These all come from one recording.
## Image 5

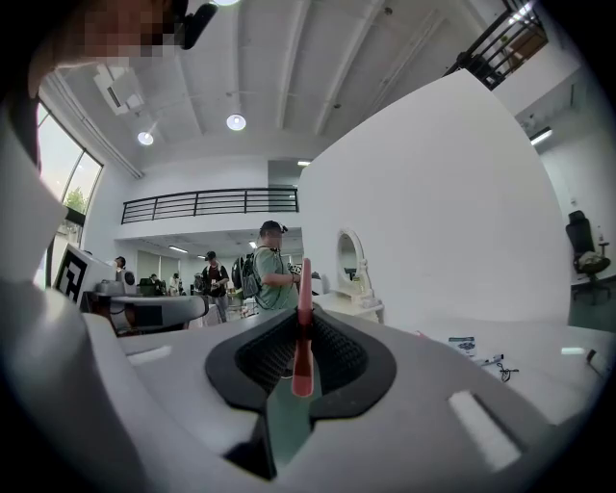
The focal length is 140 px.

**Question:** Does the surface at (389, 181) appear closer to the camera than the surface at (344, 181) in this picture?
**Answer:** Yes.

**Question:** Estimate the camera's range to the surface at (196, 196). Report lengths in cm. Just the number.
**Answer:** 358

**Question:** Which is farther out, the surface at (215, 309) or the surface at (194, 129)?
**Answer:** surface at (194, 129)

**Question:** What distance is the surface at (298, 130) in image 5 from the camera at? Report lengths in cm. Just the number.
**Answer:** 466

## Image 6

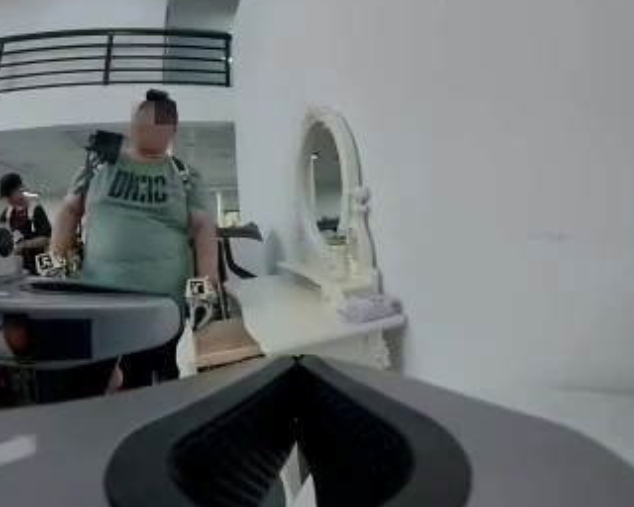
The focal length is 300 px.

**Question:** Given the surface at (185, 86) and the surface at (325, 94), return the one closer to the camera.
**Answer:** surface at (325, 94)

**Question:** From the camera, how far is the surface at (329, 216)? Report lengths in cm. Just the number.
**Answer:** 146

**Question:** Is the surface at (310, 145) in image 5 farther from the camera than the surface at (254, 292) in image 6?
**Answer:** Yes.

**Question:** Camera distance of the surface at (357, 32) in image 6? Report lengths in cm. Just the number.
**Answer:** 96

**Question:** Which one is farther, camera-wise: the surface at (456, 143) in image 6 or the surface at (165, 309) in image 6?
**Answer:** surface at (456, 143) in image 6

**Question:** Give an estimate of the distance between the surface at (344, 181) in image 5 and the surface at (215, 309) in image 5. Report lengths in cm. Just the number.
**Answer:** 294

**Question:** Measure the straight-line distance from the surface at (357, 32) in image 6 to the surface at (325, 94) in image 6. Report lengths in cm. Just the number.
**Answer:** 32

